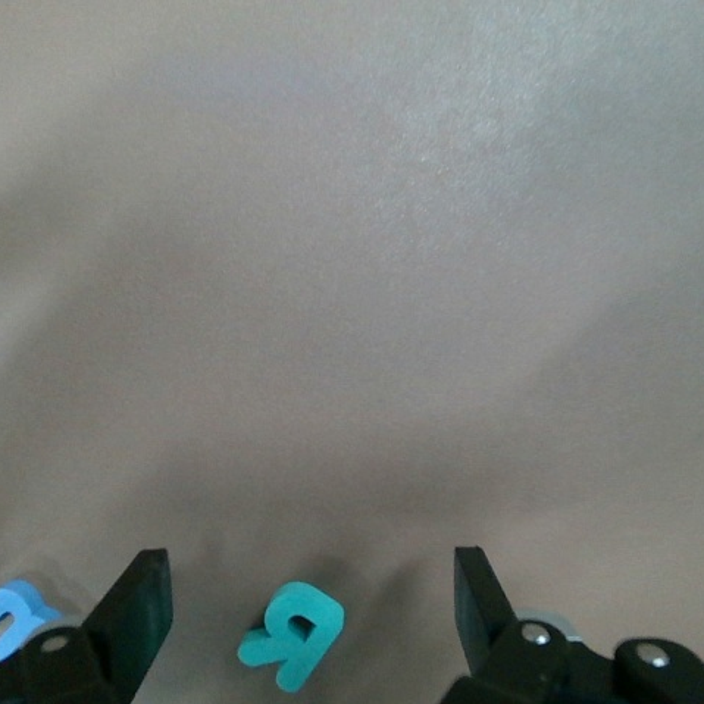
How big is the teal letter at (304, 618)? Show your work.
True size ≈ 3.0 cm
Endpoints: (272, 663), (323, 592)
Size in pixels = √((323 - 272)² + (663 - 592)²) = 87 px
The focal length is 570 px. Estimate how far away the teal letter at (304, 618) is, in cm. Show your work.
Depth = focal length · true size / size in pixels = 570 · 3.0 / 87 = 19.7 cm
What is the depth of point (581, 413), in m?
0.193
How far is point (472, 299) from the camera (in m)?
0.193
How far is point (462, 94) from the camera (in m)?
0.189
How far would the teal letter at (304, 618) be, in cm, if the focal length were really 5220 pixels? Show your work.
Depth = focal length · true size / size in pixels = 5220 · 3.0 / 87 = 180.0 cm
